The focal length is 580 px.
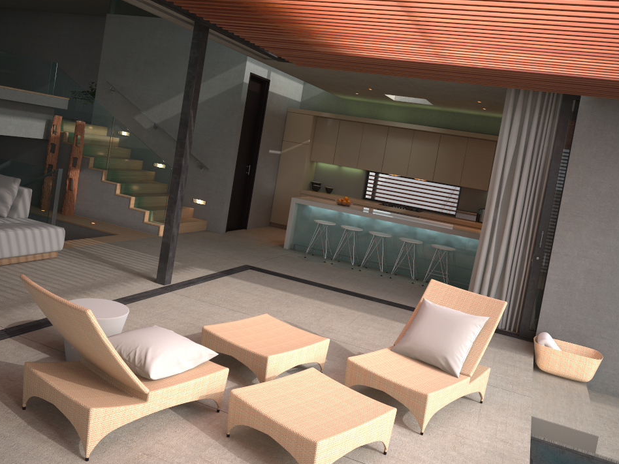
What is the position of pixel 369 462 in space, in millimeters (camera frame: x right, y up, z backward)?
(360, -1371, -3585)

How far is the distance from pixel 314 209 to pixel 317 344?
217 inches

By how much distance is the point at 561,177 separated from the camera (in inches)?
260

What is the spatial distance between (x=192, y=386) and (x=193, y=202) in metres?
7.37

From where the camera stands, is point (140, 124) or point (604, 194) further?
point (140, 124)

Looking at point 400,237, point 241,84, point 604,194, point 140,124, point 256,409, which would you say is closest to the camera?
point 256,409

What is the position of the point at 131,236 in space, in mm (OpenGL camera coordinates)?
(-2746, -67, -8915)

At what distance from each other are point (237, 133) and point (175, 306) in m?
5.08

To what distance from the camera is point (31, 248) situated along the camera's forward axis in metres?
6.46

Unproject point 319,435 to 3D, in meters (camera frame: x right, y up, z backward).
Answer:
(0.05, -1.08, -3.19)

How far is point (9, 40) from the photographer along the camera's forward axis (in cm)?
1568

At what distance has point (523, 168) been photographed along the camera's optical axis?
6.86m

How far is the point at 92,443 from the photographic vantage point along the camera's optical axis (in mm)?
3102

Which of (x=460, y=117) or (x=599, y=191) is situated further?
(x=460, y=117)

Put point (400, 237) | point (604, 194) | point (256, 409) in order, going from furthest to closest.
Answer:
point (400, 237)
point (604, 194)
point (256, 409)

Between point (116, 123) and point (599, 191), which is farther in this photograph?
point (116, 123)

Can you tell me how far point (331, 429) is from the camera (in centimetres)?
329

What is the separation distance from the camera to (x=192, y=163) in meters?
10.6

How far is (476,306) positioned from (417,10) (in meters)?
2.47

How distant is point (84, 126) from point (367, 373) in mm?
7373

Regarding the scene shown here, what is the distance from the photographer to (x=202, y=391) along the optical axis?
3691mm

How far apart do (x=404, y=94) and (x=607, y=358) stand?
520cm

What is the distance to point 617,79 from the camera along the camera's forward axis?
15.8ft
